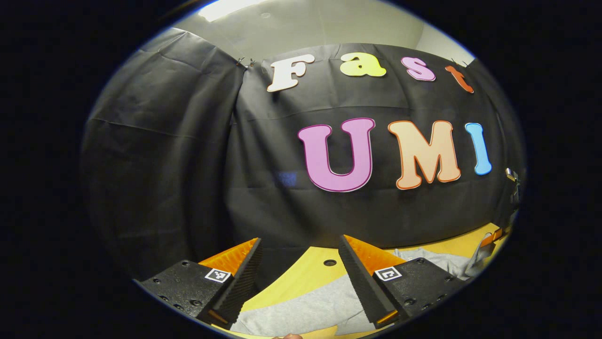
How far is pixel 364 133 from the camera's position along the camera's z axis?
0.512 m

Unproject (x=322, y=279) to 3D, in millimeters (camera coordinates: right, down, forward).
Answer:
(75, 408, 378)

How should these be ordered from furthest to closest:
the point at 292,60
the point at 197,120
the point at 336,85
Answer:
the point at 292,60 > the point at 336,85 > the point at 197,120

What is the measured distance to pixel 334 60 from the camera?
607mm

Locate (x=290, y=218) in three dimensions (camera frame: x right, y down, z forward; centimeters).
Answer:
(-4.6, 24.4, 66.8)

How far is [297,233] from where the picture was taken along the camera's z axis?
26.08 inches

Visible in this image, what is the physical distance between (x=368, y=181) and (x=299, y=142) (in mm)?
339

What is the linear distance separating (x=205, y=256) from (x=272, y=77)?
3.616ft

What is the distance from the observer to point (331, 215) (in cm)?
59.7

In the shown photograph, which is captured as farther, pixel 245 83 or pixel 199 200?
pixel 245 83

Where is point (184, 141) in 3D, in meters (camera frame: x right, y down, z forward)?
(-0.432, -0.128, 0.427)

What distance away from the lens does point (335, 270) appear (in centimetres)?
42.7

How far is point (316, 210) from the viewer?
61.9cm

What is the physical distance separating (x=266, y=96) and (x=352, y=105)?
1.513 ft

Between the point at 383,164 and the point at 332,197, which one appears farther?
the point at 332,197

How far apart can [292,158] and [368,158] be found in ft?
1.056

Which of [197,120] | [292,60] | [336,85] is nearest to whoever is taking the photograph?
[197,120]

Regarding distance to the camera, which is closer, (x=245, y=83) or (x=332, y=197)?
(x=332, y=197)

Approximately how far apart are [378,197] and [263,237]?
1.860 feet

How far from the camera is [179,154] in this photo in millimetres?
408

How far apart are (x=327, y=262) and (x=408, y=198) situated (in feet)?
1.423

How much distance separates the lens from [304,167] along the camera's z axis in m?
0.638

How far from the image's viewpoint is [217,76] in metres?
0.555
